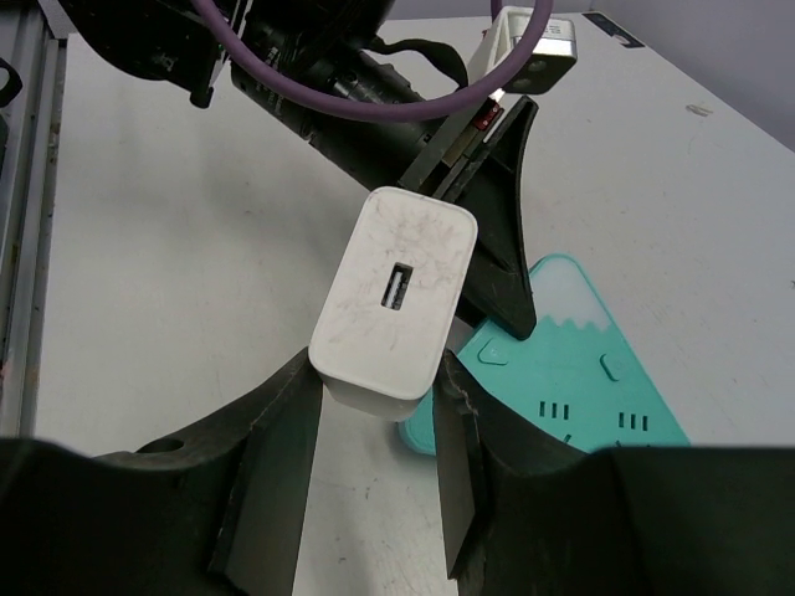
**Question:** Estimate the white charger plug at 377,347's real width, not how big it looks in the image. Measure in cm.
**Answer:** 3.1

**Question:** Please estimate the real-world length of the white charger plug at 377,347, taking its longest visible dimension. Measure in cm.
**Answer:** 5.9

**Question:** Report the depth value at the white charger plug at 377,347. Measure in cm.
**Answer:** 11.7

